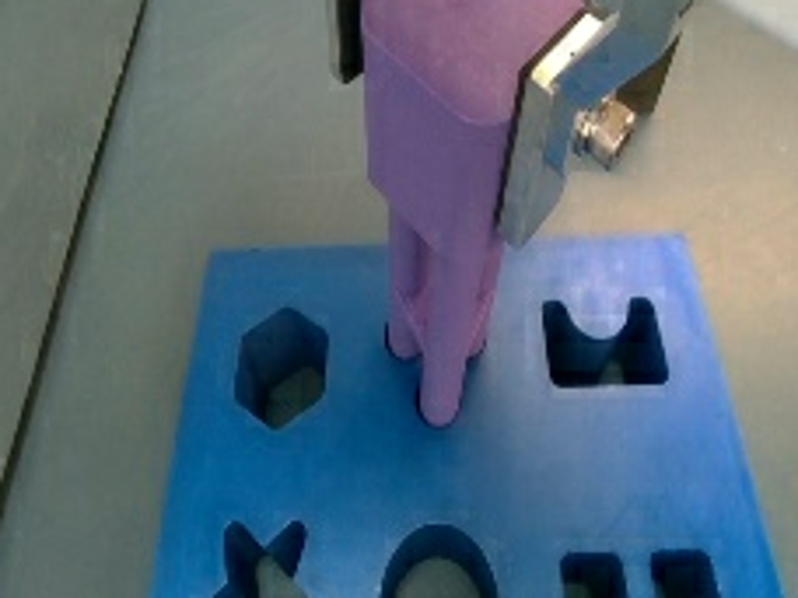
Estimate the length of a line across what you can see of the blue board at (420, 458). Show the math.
Actual span ≈ 22.6 cm
Opposite edges: (176, 458), (743, 458)
Span in the image = 743 − 176 = 567 px
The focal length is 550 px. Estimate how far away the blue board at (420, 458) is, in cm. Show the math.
Depth = focal length × actual span ÷ span in the image = 550 × 22.6 ÷ 567 = 21.9 cm
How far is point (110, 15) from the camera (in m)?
0.388
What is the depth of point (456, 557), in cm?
23.1
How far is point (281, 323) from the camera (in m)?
0.255
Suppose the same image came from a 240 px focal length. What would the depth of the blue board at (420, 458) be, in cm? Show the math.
Depth = focal length × actual span ÷ span in the image = 240 × 22.6 ÷ 567 = 9.6 cm
